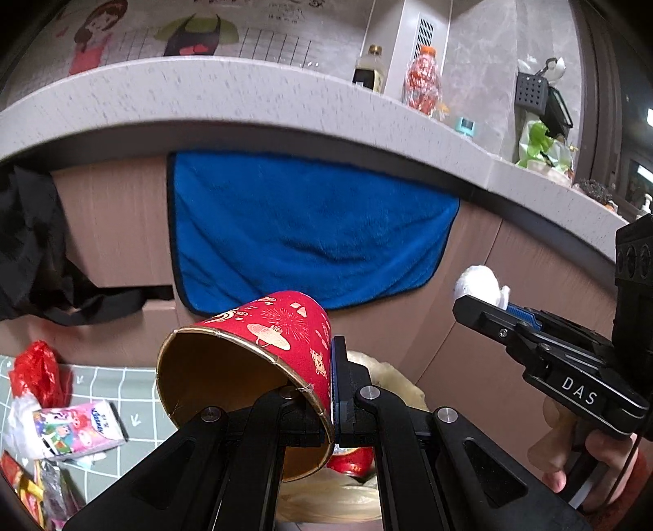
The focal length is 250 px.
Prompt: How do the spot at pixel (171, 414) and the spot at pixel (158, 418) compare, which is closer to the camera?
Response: spot at pixel (171, 414)

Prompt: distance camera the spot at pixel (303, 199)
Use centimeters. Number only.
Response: 22.7

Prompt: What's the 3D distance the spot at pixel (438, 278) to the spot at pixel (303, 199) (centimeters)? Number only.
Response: 28.5

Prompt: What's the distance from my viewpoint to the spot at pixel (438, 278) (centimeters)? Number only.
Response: 40.1

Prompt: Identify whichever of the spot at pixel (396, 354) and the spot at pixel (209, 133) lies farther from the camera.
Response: spot at pixel (396, 354)

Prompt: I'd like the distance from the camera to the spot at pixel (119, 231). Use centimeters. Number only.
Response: 17.2

